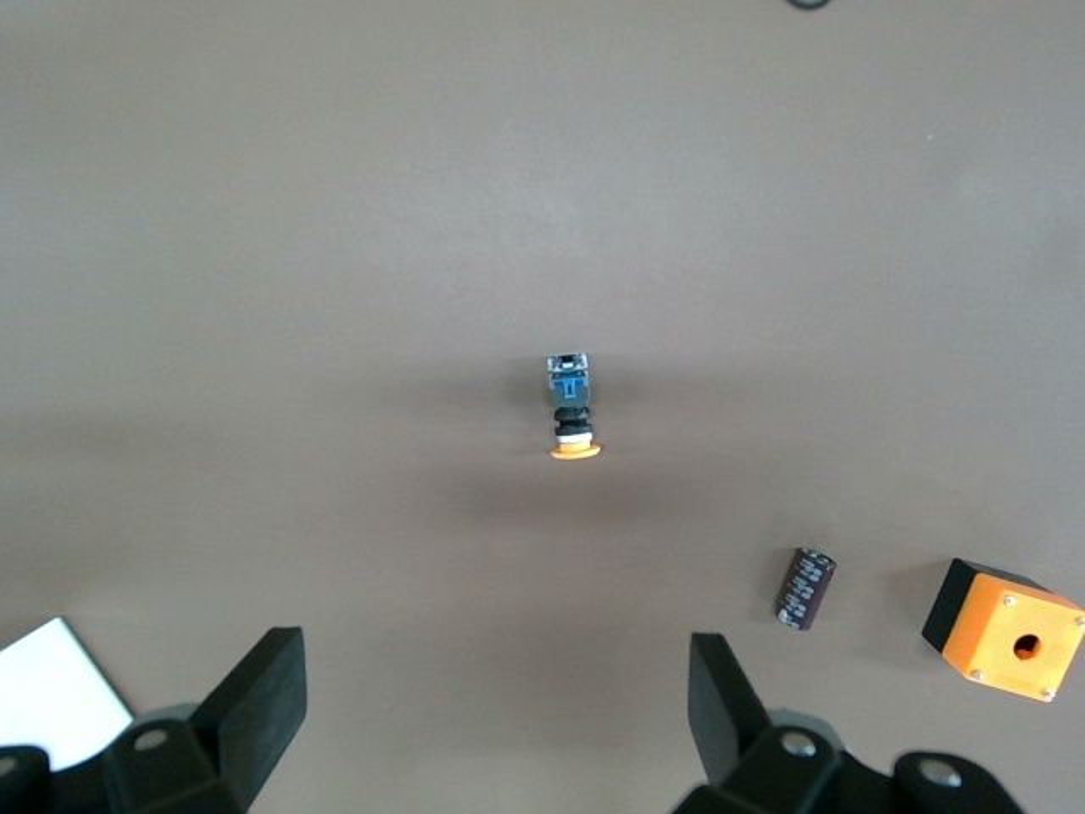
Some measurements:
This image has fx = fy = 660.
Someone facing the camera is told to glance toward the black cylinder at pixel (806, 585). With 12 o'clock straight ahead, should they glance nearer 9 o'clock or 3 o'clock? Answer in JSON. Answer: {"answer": "9 o'clock"}
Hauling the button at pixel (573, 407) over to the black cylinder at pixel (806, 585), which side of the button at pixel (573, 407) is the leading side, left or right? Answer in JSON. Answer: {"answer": "right"}
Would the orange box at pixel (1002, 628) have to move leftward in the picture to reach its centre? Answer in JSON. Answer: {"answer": "yes"}
